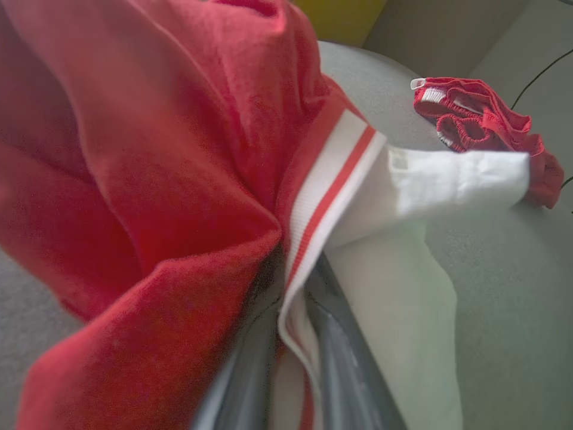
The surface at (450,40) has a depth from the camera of 55.5 centimeters.
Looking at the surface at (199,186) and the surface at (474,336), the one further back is the surface at (474,336).
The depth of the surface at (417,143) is 28.4 centimeters.
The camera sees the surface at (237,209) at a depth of 8.7 centimeters.
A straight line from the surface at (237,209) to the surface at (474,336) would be 16.8 centimeters long.
